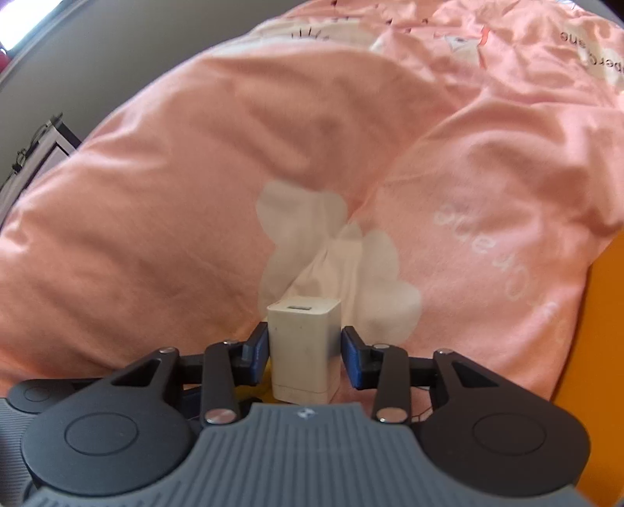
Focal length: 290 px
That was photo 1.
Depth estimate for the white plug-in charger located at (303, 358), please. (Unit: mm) roughly 124 millimeters
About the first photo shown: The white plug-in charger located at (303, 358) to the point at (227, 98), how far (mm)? roughly 188 millimeters
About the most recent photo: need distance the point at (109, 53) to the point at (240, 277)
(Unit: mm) roughly 1205 millimeters
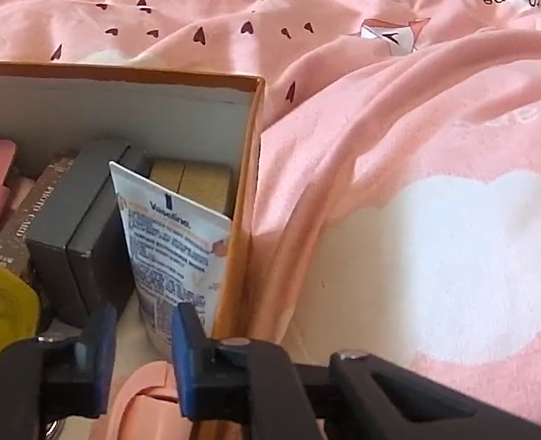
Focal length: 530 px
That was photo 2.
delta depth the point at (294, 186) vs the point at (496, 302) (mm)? roughly 127 millimeters
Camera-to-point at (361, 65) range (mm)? roughly 392 millimeters
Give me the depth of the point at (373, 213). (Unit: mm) roughly 236 millimeters
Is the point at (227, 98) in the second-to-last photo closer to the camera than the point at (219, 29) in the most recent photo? yes
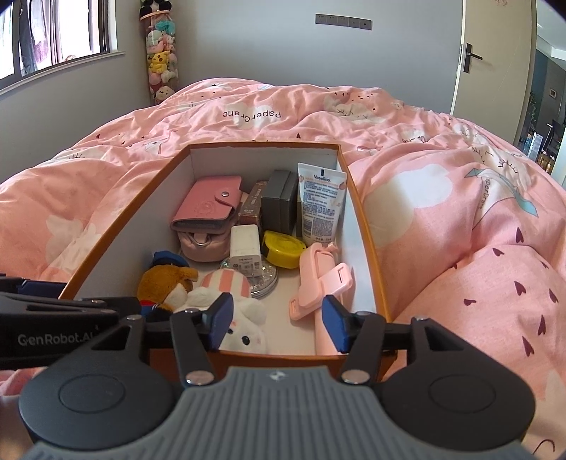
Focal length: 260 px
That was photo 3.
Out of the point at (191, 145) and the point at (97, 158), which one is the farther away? the point at (97, 158)
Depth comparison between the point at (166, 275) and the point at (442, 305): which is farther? the point at (166, 275)
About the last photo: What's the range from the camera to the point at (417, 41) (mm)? roughly 1363 millimeters
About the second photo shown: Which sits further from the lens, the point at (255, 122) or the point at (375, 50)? the point at (375, 50)
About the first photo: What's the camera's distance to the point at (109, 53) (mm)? roughly 706 millimeters
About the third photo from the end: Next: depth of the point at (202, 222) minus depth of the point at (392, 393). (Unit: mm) roughly 100 millimeters
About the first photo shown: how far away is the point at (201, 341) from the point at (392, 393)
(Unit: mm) roughly 143 millimeters
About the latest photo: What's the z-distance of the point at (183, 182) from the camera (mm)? roughly 339 millimeters
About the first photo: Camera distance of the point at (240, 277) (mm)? roughly 180 millimeters
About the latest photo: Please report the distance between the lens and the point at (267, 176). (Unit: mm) roughly 365 millimeters
